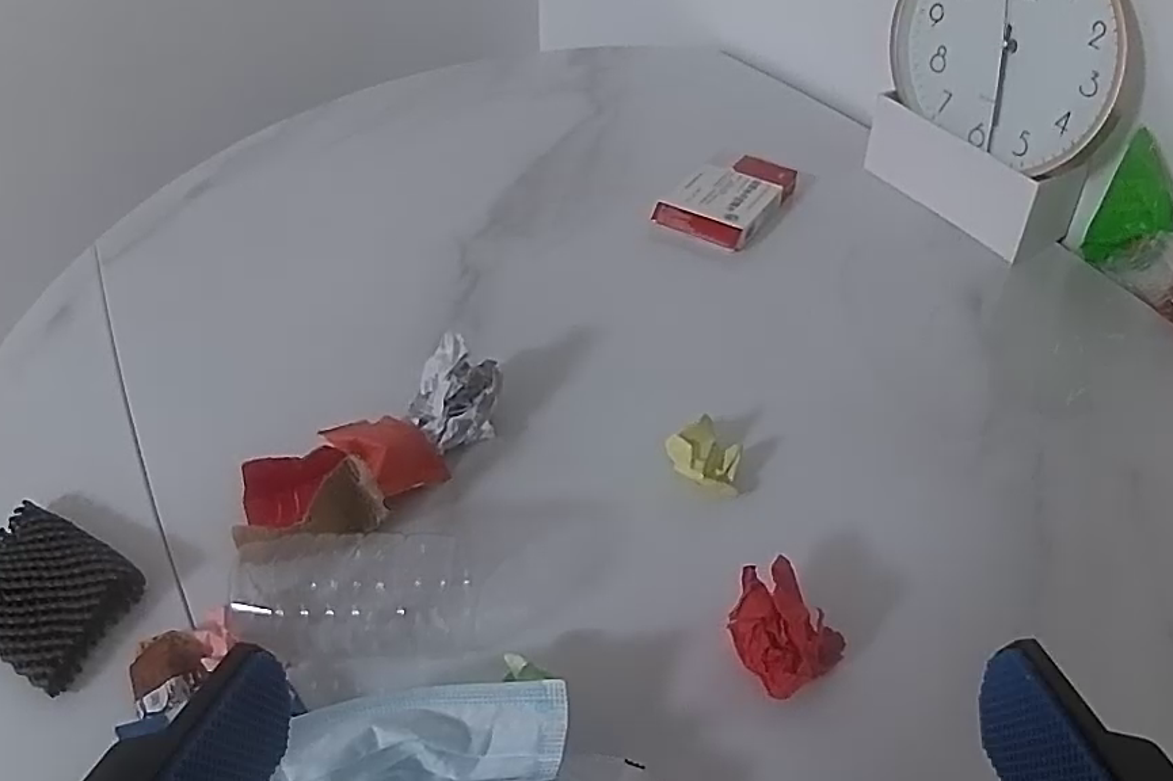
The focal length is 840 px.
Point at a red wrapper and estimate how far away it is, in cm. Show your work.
Pixel: (781, 639)
Opposite edges: (741, 578), (812, 678)
Size in the image = √((812 − 741)² + (678 − 578)²) = 123 px
True size ≈ 6.2 cm
Depth = focal length × true size ÷ size in the image = 840 × 6.2 ÷ 123 = 42.3 cm
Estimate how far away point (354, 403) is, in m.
0.554
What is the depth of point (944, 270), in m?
0.691
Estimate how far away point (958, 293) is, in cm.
67.1
